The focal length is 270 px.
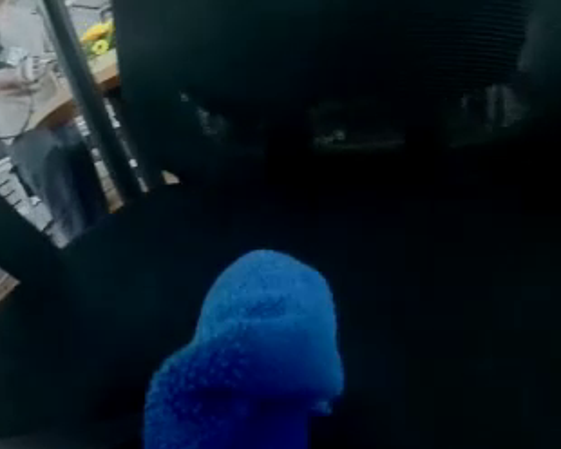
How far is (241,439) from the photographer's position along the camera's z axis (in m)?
0.053

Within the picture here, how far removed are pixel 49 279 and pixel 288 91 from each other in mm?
286

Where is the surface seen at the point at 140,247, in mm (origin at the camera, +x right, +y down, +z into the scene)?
(-128, 18, 229)

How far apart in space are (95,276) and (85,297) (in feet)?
0.085

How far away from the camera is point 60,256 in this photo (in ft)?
0.741

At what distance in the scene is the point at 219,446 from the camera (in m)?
0.051

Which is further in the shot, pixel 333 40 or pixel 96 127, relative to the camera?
pixel 96 127

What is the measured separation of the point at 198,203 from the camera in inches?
11.50

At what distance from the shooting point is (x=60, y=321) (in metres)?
0.155

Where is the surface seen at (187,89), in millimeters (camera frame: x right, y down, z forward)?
(-90, -140, 259)

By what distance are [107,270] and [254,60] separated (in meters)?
0.226

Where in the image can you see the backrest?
(379,8)

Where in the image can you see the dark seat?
(522, 335)

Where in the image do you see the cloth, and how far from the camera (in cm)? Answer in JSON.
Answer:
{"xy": [247, 386], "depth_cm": 5.3}

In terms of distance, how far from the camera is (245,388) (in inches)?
2.09

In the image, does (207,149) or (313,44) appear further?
(207,149)

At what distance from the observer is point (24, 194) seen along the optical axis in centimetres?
160.3

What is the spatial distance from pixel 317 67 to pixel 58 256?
0.309 meters

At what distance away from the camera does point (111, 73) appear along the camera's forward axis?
470mm
